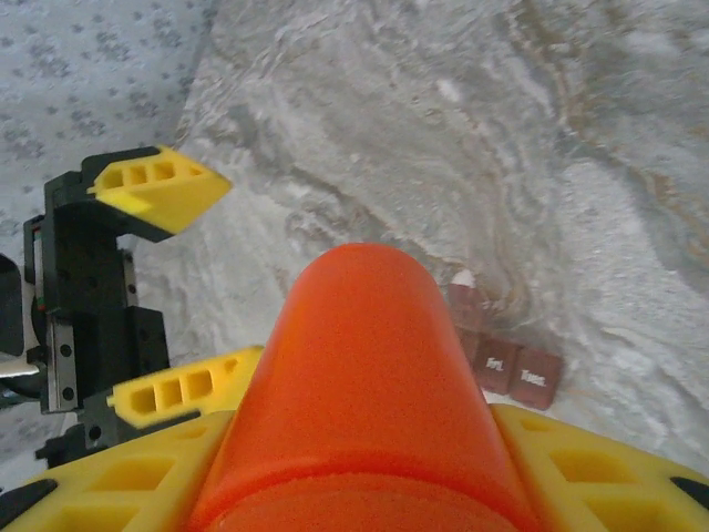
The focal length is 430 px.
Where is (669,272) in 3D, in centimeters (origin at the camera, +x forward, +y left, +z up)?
(28.7, -21.0, -0.4)

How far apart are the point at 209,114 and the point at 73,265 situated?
47.3cm

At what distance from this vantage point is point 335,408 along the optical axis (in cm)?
6.4

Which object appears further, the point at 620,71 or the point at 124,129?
the point at 124,129

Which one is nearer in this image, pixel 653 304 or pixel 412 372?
pixel 412 372

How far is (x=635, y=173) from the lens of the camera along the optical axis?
30.6 centimetres

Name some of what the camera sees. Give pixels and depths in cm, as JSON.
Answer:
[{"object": "containers", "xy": [504, 362], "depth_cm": 31.7}]

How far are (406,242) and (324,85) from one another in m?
0.22

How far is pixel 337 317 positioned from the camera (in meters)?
0.09

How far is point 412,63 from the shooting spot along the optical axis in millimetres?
430

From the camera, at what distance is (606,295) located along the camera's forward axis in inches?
12.04

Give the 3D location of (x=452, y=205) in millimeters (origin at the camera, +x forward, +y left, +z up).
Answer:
(384, -86, 54)

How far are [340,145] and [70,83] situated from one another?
423 millimetres

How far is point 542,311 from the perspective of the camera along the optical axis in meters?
0.33

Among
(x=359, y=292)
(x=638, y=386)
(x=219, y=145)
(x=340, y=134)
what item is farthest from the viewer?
(x=219, y=145)

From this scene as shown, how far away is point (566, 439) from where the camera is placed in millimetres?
74

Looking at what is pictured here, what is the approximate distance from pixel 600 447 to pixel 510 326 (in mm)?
282

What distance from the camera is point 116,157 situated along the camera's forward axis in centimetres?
20.8
